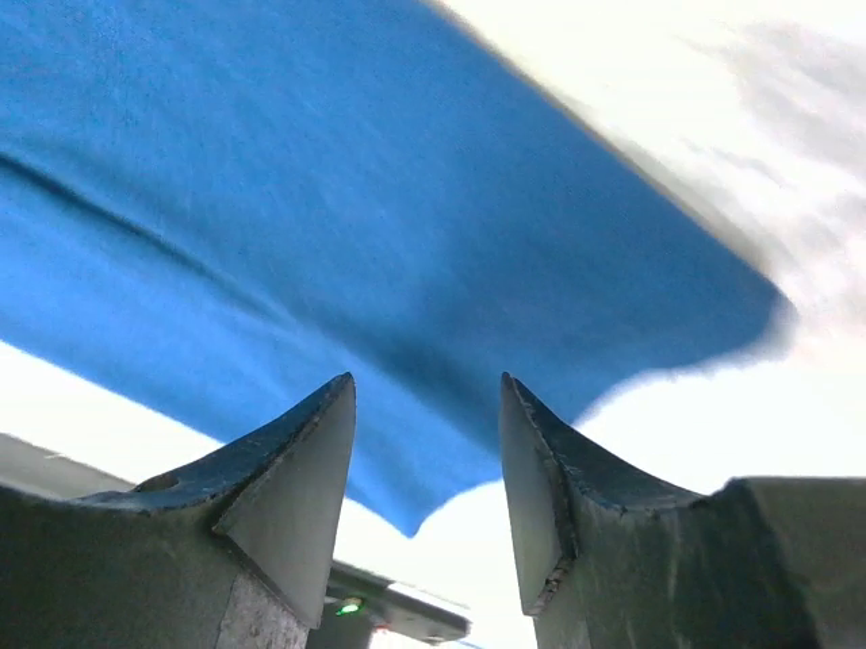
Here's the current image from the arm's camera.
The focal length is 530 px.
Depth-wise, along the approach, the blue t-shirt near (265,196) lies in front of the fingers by 0.04 metres.
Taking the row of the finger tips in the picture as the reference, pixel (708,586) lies below it.
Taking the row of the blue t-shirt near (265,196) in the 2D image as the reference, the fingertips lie below it.
